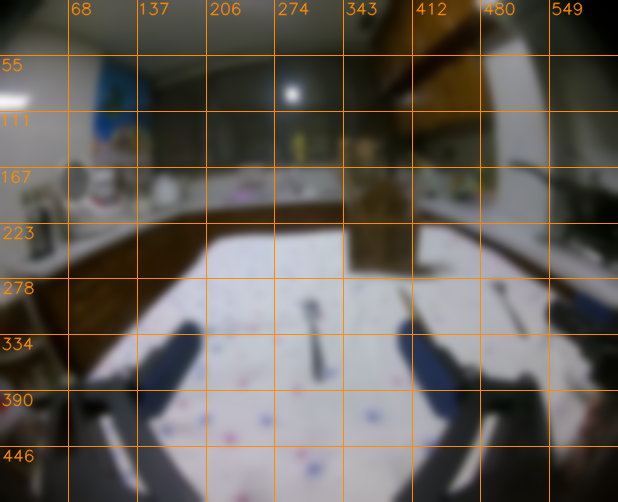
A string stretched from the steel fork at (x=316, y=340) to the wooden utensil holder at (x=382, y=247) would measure 24.7 cm.
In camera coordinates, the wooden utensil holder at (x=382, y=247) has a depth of 44.6 cm.
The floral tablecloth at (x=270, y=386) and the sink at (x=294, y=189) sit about 171.2 cm from each other.
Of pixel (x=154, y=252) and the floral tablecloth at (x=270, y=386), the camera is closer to the floral tablecloth at (x=270, y=386).
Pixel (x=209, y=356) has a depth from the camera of 25.7 cm.
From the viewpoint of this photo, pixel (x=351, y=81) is 176.2 cm away.
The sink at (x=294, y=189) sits 180.7 cm from the camera.
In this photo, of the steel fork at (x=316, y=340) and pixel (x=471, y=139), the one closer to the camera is the steel fork at (x=316, y=340).
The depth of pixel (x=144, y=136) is 179.5 cm.
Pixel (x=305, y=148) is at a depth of 185.9 cm.
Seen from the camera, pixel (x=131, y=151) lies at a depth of 163.6 cm.
